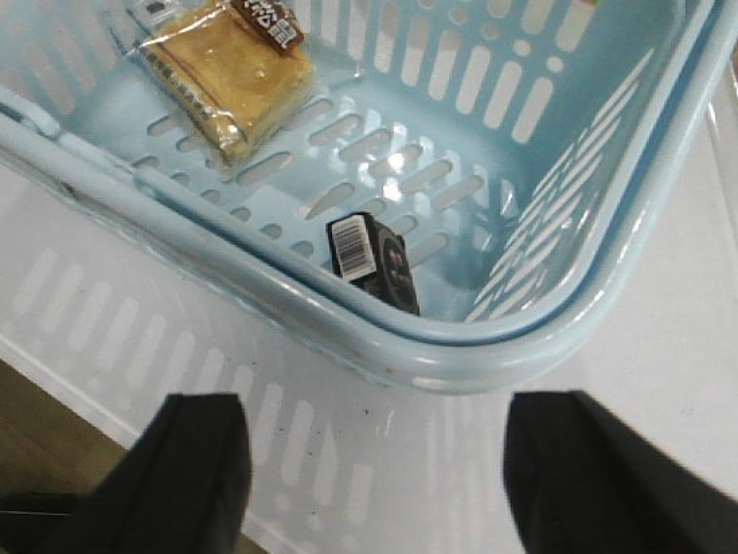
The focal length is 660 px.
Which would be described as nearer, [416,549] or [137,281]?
[416,549]

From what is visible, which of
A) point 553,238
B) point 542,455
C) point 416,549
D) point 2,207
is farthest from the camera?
point 2,207

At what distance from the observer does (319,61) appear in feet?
1.405

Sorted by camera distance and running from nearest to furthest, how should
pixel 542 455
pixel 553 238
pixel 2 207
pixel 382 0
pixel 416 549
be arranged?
pixel 542 455, pixel 553 238, pixel 416 549, pixel 382 0, pixel 2 207

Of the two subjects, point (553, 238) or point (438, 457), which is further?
point (438, 457)

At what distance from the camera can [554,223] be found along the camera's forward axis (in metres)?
0.260

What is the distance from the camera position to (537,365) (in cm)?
18.5

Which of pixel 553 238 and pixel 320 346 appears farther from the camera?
pixel 553 238

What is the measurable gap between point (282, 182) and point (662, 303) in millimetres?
237

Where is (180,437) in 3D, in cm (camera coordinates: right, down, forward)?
(-2.8, 2.4, 9.9)

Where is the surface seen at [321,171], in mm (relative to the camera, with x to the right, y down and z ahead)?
(-29, -65, 406)

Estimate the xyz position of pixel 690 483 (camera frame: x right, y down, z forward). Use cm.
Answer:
(3.9, 2.5, 8.2)

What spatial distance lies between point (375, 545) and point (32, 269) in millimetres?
243

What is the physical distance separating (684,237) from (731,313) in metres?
0.053

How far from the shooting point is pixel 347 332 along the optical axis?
0.181m

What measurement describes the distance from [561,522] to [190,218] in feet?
0.469

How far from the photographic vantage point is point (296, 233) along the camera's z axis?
389 mm

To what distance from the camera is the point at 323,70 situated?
1.409ft

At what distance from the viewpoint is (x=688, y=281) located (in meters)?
0.403

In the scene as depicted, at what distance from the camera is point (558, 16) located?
0.317 metres

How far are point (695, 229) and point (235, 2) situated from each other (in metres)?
0.308

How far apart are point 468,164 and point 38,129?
26.9 centimetres

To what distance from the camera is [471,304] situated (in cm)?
38.0
